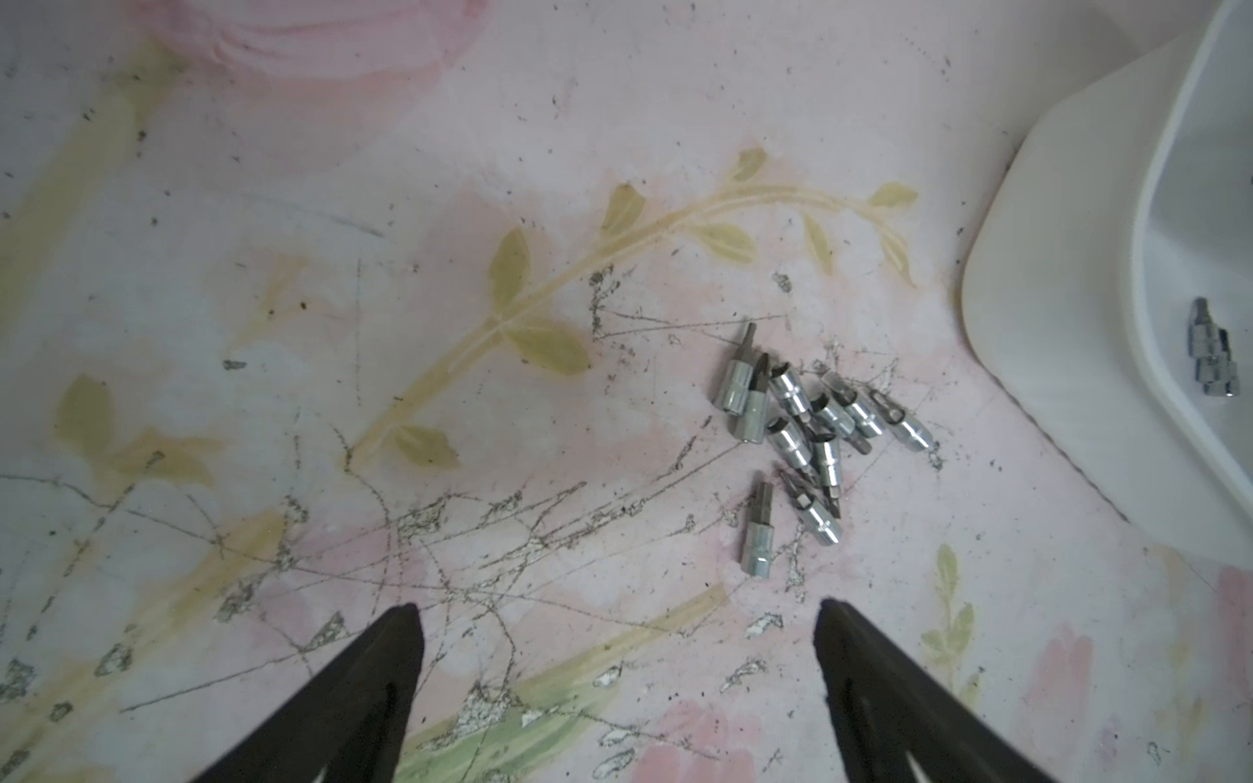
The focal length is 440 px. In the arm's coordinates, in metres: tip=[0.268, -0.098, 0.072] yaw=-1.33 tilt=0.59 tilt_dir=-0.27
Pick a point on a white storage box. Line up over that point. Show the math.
White storage box: pixel (1058, 338)
Spot straight below the gripper: (566, 546)
Offset right in the picture ≈ 0.181 m
Offset up in the picture ≈ 0.067 m
Picture right, in the arm's axes = (cos(yaw), sin(yaw)) = (cos(-1.33), sin(-1.33)) = (0.238, -0.971)
Picture up, in the arm's axes = (-sin(yaw), cos(yaw)) = (0.971, 0.238)
Move = offset right · picture right + offset up · picture up = 0.181 · (0.238, -0.971) + 0.067 · (0.971, 0.238) = (0.108, -0.160) m
Goal = tip + move = (0.268, -0.098) + (0.108, -0.160) = (0.376, -0.258) m
Distance to move = √(0.108² + (-0.160)²) = 0.193 m
Already lined up (within 0.02 m)? 0.193 ≥ 0.02, so no
